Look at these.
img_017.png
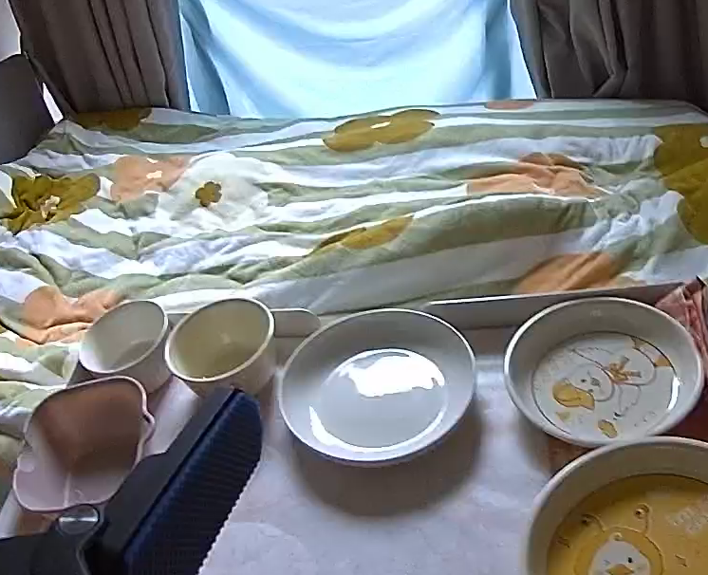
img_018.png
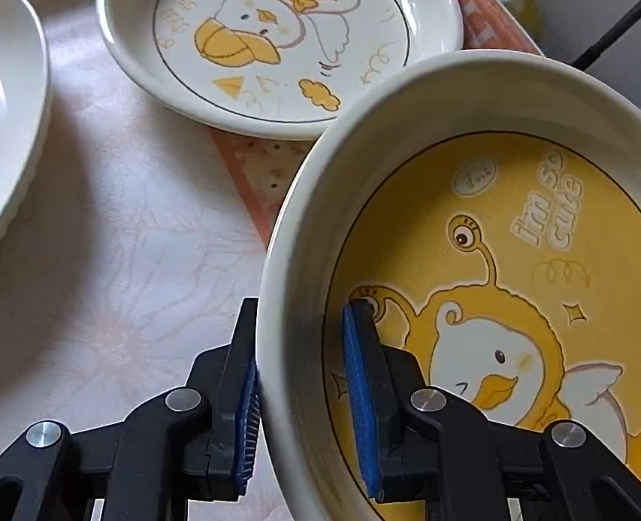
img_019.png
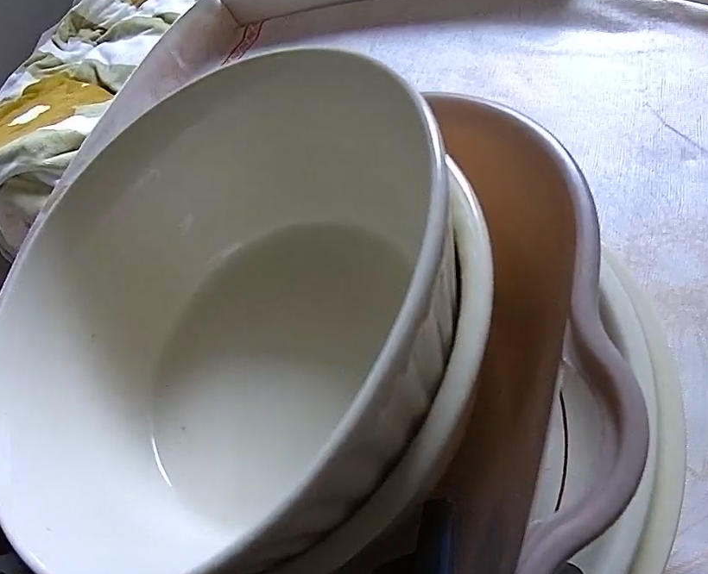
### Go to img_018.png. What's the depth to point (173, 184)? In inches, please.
7.1 inches

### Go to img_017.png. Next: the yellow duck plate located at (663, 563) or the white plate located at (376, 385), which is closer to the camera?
the yellow duck plate

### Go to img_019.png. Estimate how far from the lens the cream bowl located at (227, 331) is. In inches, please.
5.4 inches

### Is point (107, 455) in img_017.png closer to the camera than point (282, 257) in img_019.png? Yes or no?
no

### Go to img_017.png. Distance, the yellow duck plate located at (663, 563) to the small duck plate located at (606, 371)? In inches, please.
7.9 inches

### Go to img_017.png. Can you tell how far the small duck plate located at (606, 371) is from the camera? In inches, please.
19.3 inches

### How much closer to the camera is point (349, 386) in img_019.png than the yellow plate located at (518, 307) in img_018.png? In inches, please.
1.2 inches

